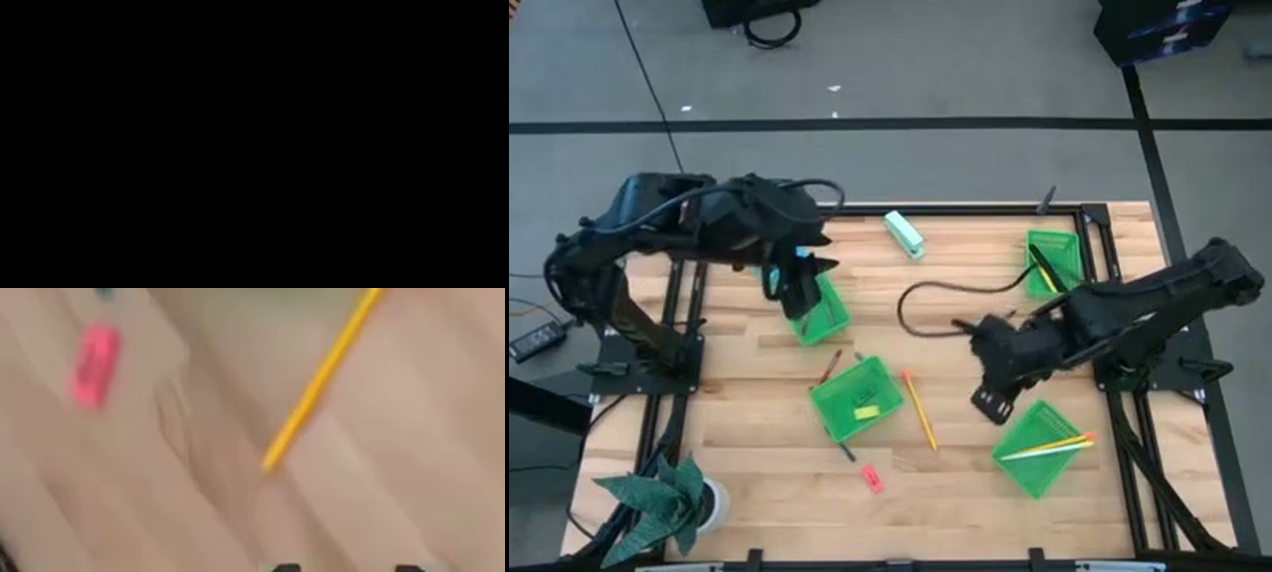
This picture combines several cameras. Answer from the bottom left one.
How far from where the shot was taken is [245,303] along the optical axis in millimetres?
353

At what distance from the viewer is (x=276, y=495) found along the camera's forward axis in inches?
13.56

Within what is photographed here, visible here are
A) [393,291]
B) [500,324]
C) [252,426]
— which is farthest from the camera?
[252,426]

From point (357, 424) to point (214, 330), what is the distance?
103 mm

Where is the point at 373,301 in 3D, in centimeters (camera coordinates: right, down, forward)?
(6.7, -6.9, 32.3)

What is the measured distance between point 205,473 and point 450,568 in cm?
15.4

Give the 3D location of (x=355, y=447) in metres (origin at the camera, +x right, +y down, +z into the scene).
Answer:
(0.058, 0.010, 0.328)

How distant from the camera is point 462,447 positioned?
307 millimetres

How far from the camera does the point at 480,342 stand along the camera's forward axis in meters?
0.305

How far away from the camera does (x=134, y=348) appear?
37.9 cm

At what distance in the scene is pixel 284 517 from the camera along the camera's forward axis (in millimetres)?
342

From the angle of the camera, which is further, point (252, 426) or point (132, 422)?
point (132, 422)

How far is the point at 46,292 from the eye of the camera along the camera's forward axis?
404mm

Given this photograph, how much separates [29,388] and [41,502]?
7.7 cm

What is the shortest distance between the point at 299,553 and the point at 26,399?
0.700 ft

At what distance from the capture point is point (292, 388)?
342 millimetres

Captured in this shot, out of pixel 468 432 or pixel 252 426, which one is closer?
pixel 468 432

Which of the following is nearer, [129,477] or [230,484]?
[230,484]

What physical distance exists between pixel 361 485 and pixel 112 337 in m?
0.182

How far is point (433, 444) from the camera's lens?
0.312m

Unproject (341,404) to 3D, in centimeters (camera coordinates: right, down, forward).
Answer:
(5.0, -1.4, 33.1)

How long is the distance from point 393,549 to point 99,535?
192 mm

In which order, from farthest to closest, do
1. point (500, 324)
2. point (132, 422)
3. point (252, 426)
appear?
point (132, 422) → point (252, 426) → point (500, 324)
